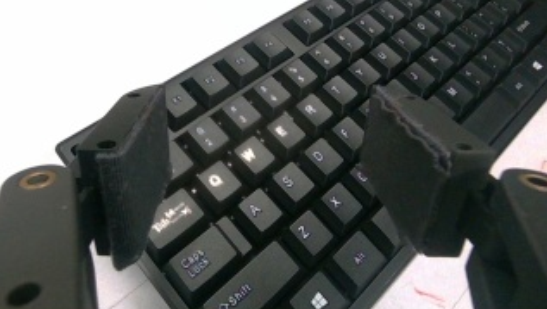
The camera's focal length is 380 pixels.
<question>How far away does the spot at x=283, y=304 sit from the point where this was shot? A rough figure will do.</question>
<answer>0.14 m</answer>
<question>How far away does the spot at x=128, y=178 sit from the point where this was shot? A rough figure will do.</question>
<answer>0.08 m</answer>
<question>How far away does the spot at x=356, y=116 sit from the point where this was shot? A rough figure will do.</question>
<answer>0.18 m</answer>
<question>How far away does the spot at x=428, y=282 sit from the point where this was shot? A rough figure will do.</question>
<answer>0.17 m</answer>
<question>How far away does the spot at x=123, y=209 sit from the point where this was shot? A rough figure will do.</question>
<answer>0.08 m</answer>
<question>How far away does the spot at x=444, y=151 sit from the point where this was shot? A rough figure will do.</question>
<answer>0.08 m</answer>
